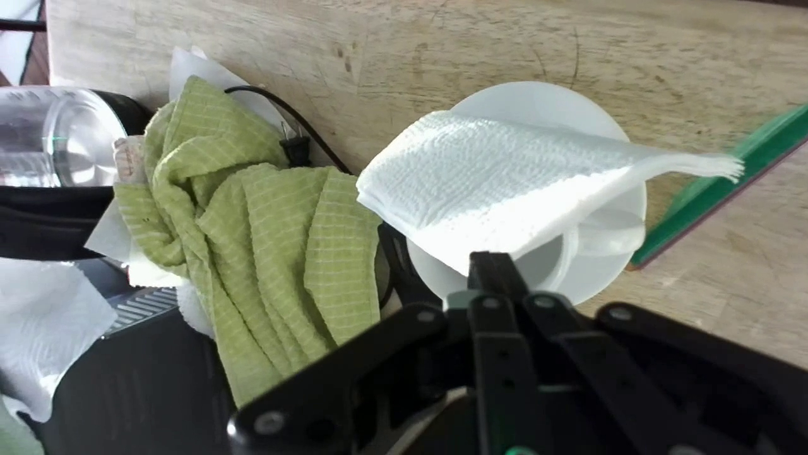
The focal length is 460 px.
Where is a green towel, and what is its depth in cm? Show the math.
Location: (259, 228)
Edge pixels: (169, 271), (334, 168)
Size in pixels = √((334 - 169)² + (271 - 168)²) = 195 px
True size ≈ 16.0 cm
Distance = focal length × true size / size in pixels = 460 × 16.0 / 195 = 37.7 cm
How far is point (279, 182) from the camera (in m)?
0.400
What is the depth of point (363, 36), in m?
0.388
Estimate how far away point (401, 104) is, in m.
0.384
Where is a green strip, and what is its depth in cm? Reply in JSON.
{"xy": [778, 136], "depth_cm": 27.4}
